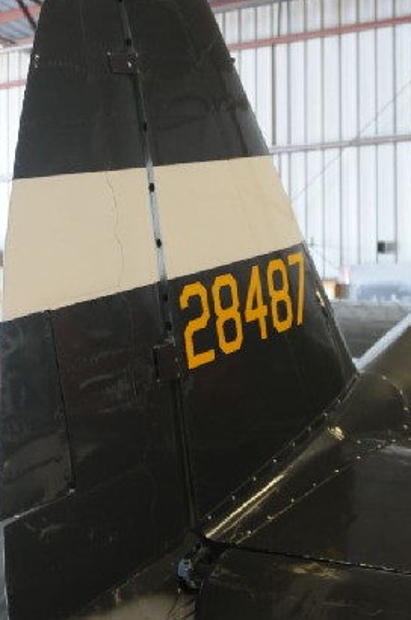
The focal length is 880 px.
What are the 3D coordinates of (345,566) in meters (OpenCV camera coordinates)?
(0.31, 0.57, 1.96)

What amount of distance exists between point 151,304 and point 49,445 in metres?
0.43

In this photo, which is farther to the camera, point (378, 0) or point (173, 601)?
point (378, 0)

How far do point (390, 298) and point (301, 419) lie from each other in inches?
471

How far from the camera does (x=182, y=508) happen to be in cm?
208

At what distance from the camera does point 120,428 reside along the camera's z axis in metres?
1.95

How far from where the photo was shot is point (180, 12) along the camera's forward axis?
7.38 feet

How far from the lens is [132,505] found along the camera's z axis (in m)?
1.96

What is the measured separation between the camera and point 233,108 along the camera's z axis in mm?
2401

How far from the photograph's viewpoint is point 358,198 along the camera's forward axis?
16066 millimetres

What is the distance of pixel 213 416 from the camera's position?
2.19m

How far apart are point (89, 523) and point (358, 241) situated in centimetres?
1461

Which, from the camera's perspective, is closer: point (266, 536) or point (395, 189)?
point (266, 536)

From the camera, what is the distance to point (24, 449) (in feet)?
5.72

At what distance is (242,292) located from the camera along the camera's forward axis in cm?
232

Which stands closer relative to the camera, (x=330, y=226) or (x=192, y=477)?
(x=192, y=477)

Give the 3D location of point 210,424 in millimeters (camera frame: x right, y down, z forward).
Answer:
(13, 282, 2177)

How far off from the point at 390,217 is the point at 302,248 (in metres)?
13.5

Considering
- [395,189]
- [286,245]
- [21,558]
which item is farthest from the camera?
[395,189]

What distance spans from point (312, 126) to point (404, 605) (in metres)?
15.3

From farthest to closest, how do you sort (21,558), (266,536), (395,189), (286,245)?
1. (395,189)
2. (286,245)
3. (266,536)
4. (21,558)

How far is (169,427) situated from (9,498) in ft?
1.55

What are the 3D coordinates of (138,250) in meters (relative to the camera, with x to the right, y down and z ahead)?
(-0.15, -0.14, 2.02)
